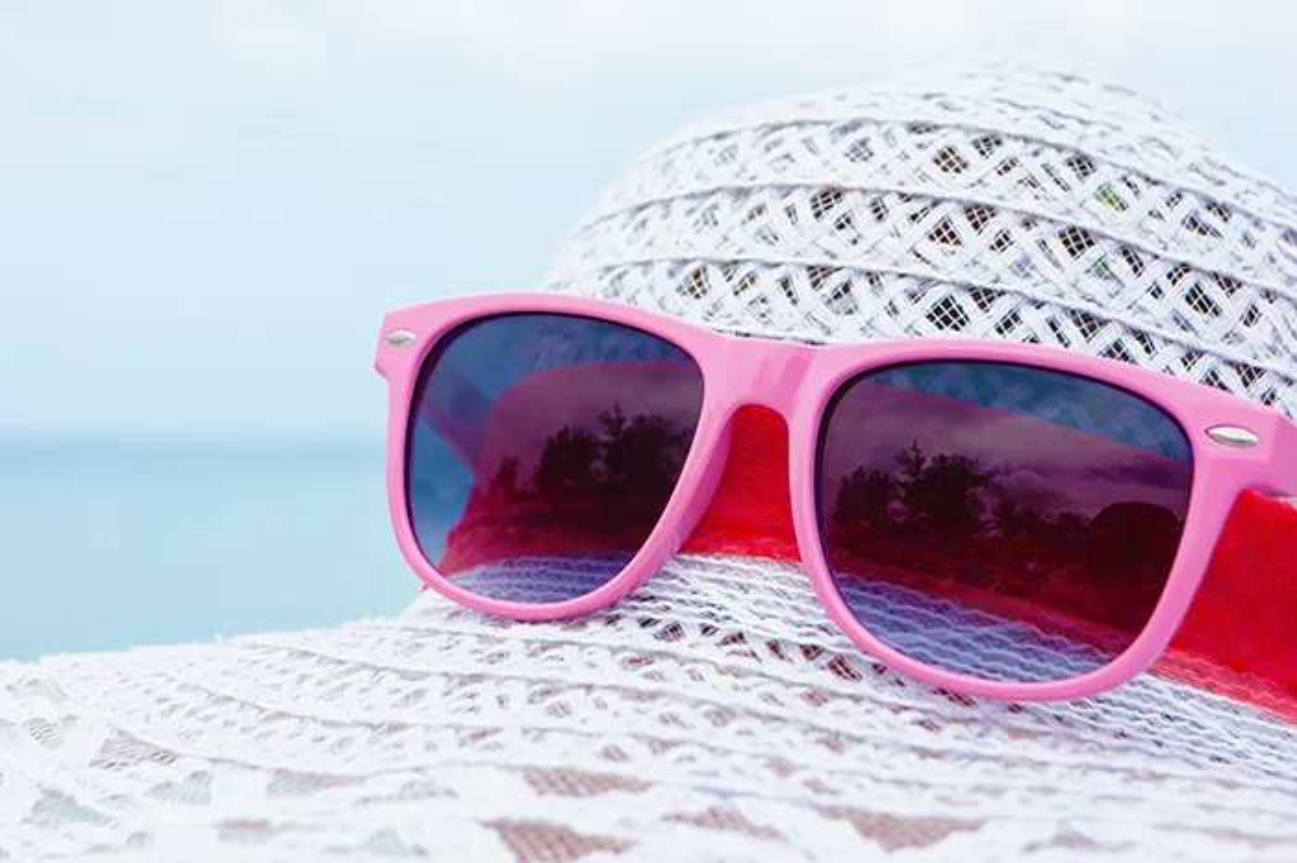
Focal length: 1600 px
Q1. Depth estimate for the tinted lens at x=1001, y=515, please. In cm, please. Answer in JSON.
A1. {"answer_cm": 21.8}

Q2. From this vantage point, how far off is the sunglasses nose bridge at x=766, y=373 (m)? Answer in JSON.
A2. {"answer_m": 0.229}

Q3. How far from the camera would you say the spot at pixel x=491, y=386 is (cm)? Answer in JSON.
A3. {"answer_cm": 25.6}

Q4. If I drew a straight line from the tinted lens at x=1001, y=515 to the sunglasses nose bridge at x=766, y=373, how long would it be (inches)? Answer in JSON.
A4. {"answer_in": 1.5}

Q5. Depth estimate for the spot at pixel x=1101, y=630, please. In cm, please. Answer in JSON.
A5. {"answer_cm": 21.3}

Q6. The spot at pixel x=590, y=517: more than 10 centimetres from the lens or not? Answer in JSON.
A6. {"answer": true}

